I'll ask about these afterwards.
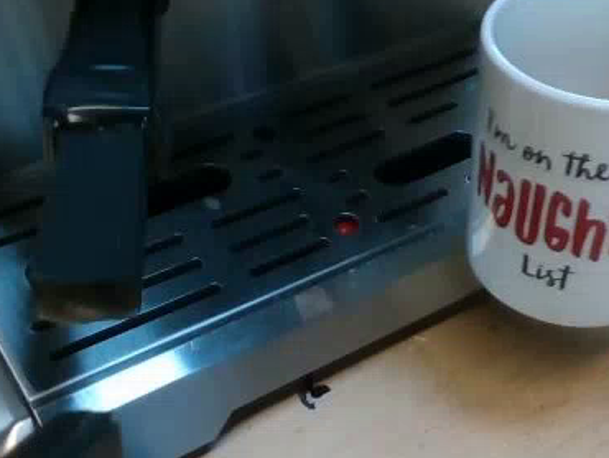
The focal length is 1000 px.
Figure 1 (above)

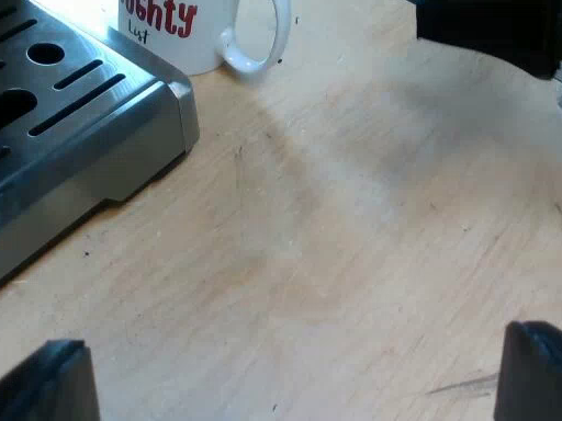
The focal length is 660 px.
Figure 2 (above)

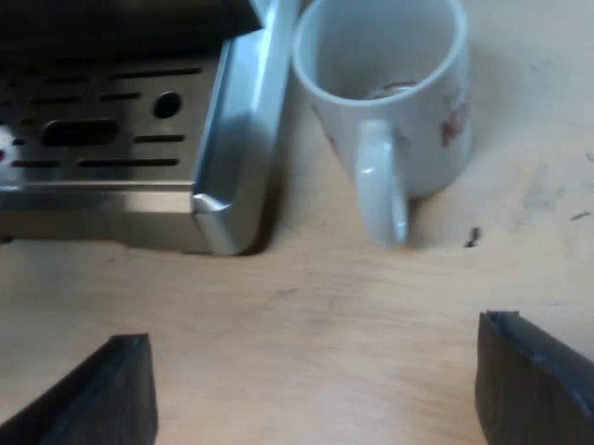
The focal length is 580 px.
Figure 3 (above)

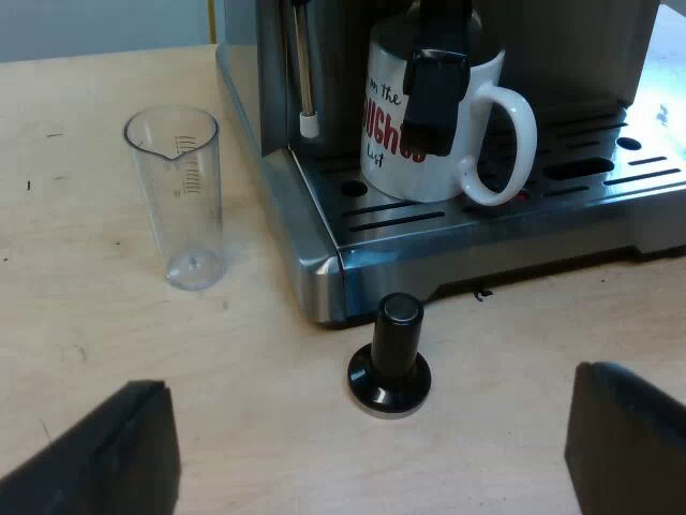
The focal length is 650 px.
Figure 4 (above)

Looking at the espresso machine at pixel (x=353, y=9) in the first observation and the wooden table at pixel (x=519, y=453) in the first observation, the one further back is the espresso machine.
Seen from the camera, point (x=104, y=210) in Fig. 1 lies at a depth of twenty-one centimetres.
